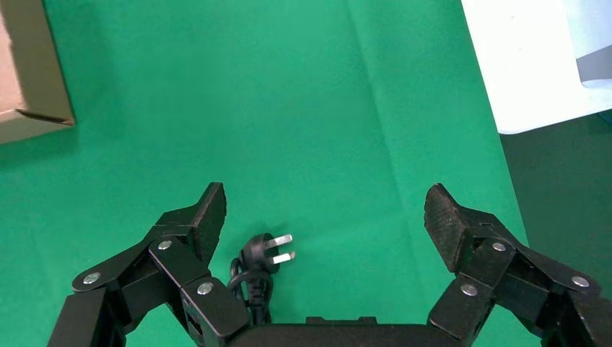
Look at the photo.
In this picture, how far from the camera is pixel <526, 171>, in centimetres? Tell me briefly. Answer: 30.5 centimeters.
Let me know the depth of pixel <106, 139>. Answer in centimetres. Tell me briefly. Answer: Approximately 28.5 centimeters.
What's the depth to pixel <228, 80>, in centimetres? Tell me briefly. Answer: 28.8 centimeters, roughly.
